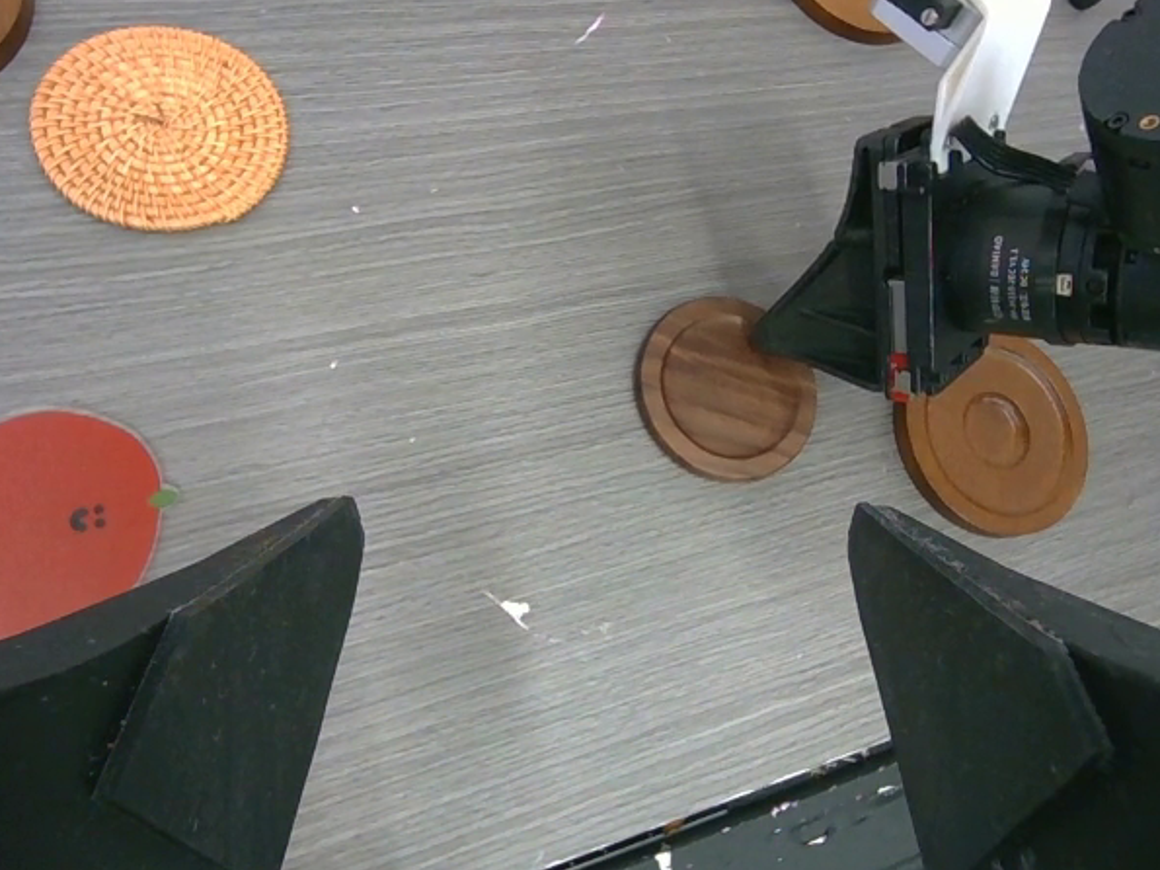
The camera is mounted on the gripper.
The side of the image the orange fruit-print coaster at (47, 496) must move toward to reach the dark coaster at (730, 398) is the right.
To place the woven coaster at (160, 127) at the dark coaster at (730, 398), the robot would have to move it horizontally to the right in the image.
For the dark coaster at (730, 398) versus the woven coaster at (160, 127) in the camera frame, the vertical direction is down.
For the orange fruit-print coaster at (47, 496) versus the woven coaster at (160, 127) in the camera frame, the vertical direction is down.
